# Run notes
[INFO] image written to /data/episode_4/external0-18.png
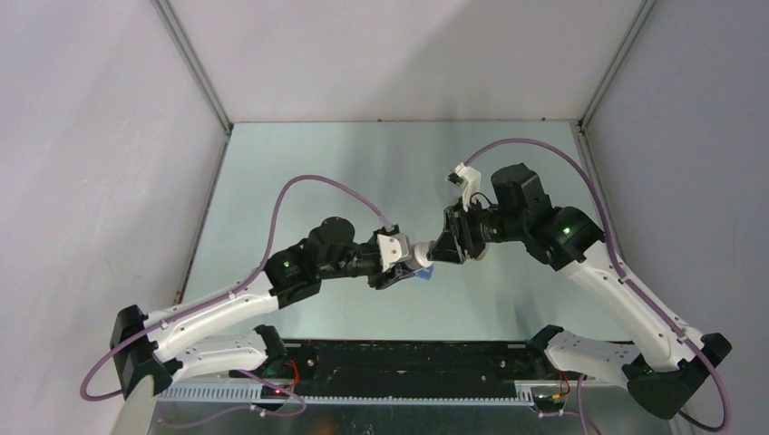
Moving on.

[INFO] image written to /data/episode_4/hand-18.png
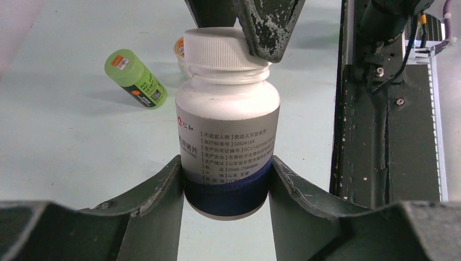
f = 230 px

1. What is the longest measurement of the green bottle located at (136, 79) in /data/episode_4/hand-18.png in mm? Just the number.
112
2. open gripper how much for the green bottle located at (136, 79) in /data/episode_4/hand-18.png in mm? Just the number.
47
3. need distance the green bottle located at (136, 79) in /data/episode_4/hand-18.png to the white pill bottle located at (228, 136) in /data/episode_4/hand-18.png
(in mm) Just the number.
290
